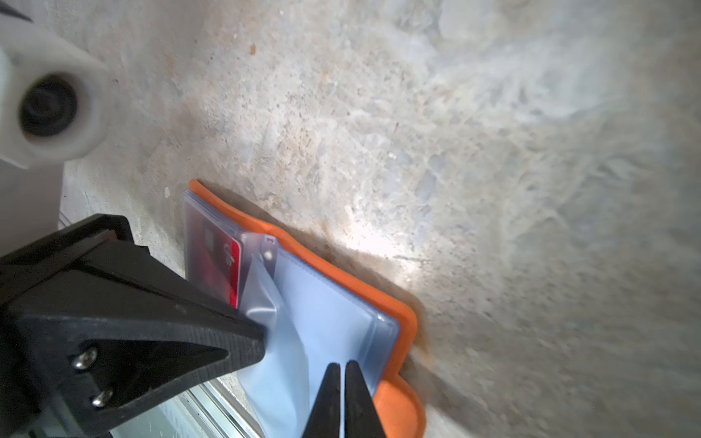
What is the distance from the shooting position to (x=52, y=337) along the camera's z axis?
0.079 meters

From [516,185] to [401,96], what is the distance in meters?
0.041

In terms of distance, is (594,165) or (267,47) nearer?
(594,165)

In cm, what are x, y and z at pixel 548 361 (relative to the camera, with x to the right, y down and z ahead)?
(6.1, 3.4, 7.1)

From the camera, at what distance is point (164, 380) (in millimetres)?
106

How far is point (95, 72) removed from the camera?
76 millimetres

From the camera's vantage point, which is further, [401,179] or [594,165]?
[401,179]

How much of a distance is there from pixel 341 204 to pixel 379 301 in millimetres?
37

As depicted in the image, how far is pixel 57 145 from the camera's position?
78 millimetres

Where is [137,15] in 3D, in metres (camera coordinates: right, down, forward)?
(-0.115, -0.119, 0.142)

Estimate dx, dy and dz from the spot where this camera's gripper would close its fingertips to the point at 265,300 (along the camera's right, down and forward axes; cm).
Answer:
(-3.2, -2.4, 1.6)

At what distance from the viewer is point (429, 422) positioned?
0.097 m

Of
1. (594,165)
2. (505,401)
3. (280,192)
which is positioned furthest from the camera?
(280,192)

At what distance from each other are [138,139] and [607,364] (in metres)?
0.261

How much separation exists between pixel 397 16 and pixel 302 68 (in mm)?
37

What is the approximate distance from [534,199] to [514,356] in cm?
4.5

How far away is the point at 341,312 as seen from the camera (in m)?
0.097

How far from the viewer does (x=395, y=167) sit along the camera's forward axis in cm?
8.2

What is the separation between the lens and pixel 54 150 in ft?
0.255

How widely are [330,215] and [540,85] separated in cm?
7.2

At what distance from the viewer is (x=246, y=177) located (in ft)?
0.405

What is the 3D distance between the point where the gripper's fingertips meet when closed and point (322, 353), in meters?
0.013

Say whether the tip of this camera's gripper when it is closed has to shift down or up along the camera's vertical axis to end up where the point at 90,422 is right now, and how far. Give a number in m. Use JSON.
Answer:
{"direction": "down", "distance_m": 0.019}

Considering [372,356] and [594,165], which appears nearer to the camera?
[594,165]

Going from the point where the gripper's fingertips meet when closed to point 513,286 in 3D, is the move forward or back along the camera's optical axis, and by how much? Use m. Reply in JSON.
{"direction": "back", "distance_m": 0.023}

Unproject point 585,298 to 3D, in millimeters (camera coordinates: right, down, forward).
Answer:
(64, 15, 63)

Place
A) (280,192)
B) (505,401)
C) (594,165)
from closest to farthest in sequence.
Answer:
(594,165)
(505,401)
(280,192)
